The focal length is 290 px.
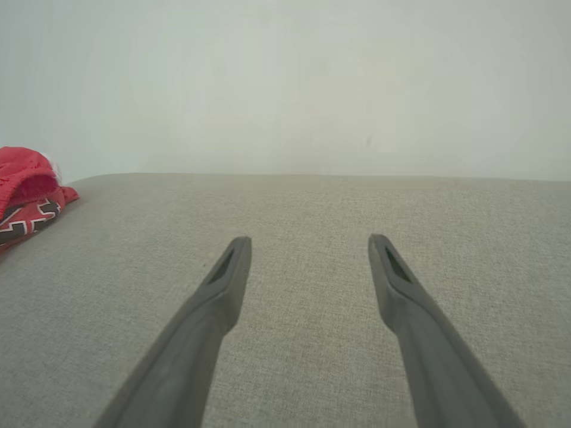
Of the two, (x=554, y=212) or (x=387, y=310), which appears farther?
(x=554, y=212)

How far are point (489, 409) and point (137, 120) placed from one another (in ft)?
2.557

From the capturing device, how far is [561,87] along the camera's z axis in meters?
0.365

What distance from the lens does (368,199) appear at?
0.320 m

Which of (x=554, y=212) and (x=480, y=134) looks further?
(x=480, y=134)

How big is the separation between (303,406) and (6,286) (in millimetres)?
329

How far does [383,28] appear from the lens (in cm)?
42.7

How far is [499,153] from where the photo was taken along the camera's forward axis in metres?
0.433

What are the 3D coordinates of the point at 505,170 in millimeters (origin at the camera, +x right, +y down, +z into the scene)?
(364, -73, 440)

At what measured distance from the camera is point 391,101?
0.468 metres

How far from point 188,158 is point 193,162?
13 millimetres

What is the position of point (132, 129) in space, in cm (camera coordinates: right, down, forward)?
(-34.2, -19.1, 71.1)

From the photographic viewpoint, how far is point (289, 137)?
0.570 metres

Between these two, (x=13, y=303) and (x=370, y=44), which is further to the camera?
(x=370, y=44)

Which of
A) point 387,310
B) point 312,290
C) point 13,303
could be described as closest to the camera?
point 387,310

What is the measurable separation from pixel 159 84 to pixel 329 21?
0.361m

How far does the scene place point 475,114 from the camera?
0.425 m

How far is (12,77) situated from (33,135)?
146 mm

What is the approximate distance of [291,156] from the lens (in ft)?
1.927

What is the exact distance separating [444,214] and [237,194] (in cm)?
24.6

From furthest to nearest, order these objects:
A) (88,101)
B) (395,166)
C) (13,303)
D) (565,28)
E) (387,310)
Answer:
(88,101) > (395,166) > (565,28) > (13,303) > (387,310)

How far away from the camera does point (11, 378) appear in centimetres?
21.1

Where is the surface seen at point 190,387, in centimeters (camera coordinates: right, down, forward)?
(-2.1, 3.9, 6.4)
